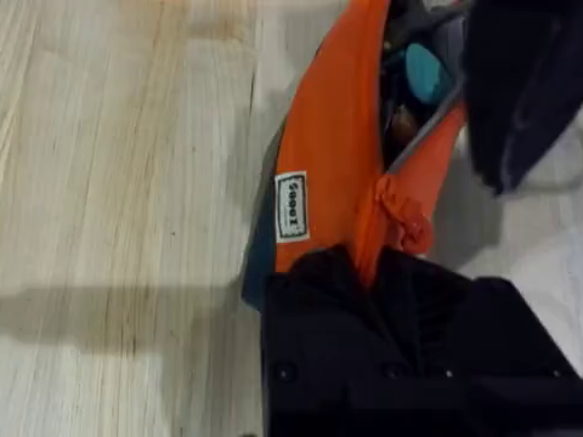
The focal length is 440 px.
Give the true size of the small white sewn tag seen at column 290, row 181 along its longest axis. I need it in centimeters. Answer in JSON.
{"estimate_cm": 3.3}
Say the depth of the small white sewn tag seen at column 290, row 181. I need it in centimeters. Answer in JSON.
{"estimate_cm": 21.1}
